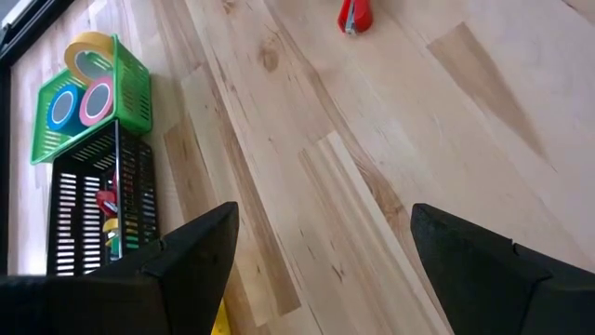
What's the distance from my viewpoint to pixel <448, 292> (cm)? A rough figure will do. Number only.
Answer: 8
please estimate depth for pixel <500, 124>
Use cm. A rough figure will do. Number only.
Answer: 20
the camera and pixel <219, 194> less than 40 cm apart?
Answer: yep
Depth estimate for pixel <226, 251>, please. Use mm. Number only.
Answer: 93
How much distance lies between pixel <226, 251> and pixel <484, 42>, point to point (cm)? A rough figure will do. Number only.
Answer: 23
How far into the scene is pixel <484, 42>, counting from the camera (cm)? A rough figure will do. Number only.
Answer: 22
